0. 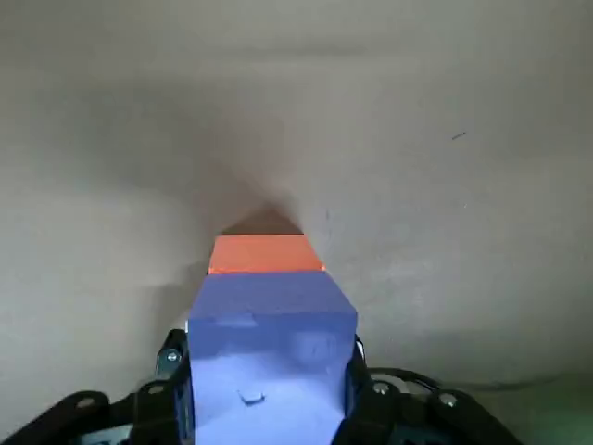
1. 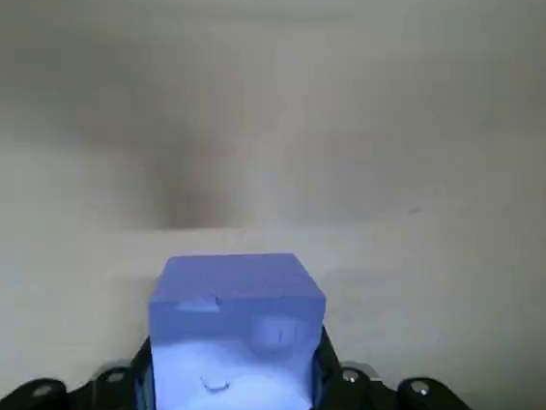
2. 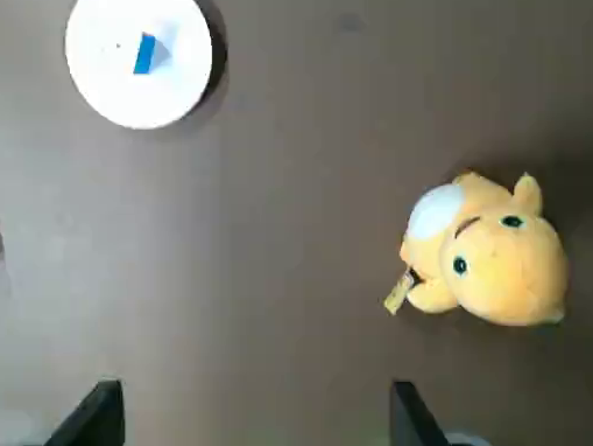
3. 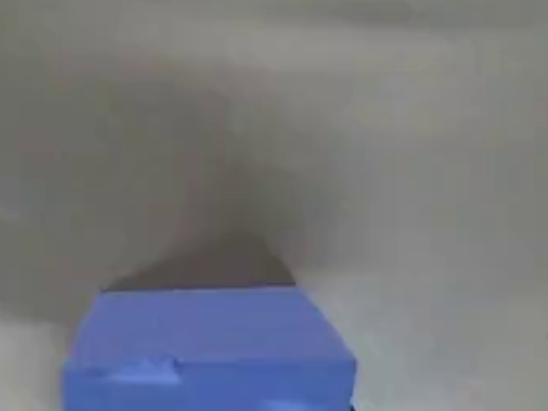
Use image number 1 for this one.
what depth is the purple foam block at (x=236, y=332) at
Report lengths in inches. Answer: 4.8
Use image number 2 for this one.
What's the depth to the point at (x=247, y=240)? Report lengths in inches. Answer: 24.4
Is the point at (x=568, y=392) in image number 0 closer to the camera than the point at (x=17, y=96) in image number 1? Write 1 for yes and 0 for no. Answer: 0
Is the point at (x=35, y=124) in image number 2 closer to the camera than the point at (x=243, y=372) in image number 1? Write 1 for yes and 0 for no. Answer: 0
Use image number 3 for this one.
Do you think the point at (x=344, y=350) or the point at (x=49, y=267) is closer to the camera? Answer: point at (x=344, y=350)
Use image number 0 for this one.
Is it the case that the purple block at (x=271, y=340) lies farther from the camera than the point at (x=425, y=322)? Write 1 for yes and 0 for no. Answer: 0
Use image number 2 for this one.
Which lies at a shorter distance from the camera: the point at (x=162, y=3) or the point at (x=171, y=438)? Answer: point at (x=162, y=3)
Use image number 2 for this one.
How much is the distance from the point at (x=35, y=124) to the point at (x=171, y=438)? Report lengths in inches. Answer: 19.9
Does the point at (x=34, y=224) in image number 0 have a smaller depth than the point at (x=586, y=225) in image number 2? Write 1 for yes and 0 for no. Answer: 1
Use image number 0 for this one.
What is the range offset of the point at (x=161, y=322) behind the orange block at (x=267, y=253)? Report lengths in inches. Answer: 1.7
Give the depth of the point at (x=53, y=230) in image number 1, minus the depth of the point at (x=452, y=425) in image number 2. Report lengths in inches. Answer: -16.8
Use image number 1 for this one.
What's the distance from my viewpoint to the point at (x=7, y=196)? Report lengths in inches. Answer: 9.5
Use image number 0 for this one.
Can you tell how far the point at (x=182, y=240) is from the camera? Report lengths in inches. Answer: 9.3
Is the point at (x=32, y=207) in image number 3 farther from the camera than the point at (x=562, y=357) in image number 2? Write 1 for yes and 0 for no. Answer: 0
